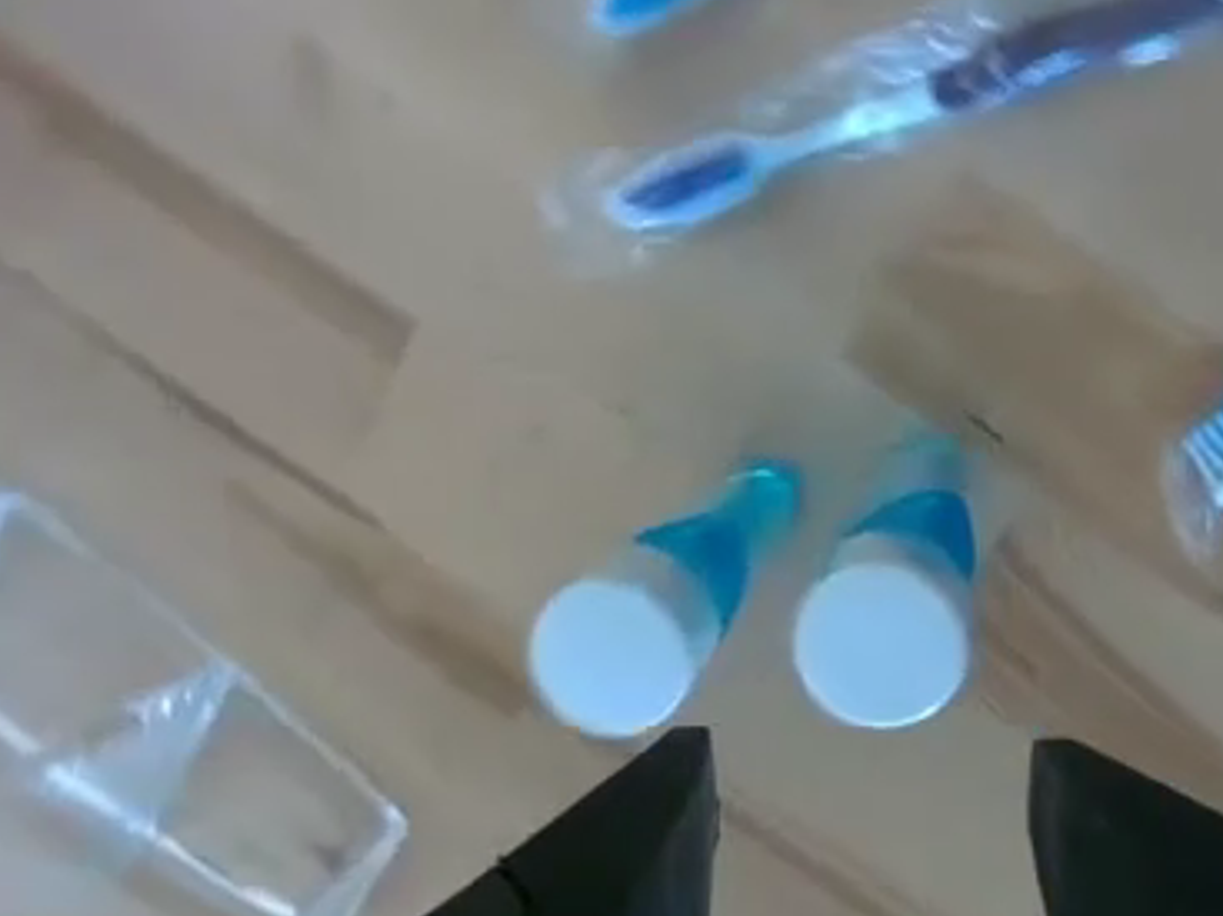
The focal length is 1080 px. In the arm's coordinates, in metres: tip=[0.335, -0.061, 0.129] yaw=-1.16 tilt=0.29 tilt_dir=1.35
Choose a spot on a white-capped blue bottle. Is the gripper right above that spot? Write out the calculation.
White-capped blue bottle: pixel (888, 601)
Spot straight below the gripper: (915, 689)
Offset right in the picture ≈ -0.004 m
Offset up in the picture ≈ 0.011 m
Picture right, in the arm's axes = (cos(yaw), sin(yaw)) = (cos(-1.16), sin(-1.16)) = (0.399, -0.917)
Picture up, in the arm's axes = (-sin(yaw), cos(yaw)) = (0.917, 0.399)
Move = offset right × picture right + offset up × picture up = -0.004 × (0.399, -0.917) + 0.011 × (0.917, 0.399) = (0.008, 0.008) m
New position = tip + move = (0.335, -0.061) + (0.008, 0.008) = (0.343, -0.053) m
Length of the move = √(0.008² + 0.008²) = 0.011 m
Lined up (within 0.02 m)? 0.011 < 0.02, so yes
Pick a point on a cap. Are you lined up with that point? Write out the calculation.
Cap: pixel (628, 627)
Spot straight below the gripper: (915, 689)
Offset right in the picture ≈ -0.038 m
Offset up in the picture ≈ 0.007 m
Picture right, in the arm's axes = (cos(yaw), sin(yaw)) = (cos(-1.16), sin(-1.16)) = (0.399, -0.917)
Picture up, in the arm's axes = (-sin(yaw), cos(yaw)) = (0.917, 0.399)
Move = offset right × picture right + offset up × picture up = -0.038 × (0.399, -0.917) + 0.007 × (0.917, 0.399) = (-0.009, 0.038) m
New position = tip + move = (0.335, -0.061) + (-0.009, 0.038) = (0.326, -0.023) m
Length of the move = √((-0.009)² + 0.038²) = 0.039 m
Lined up (within 0.02 m)? 0.039 ≥ 0.02, so no
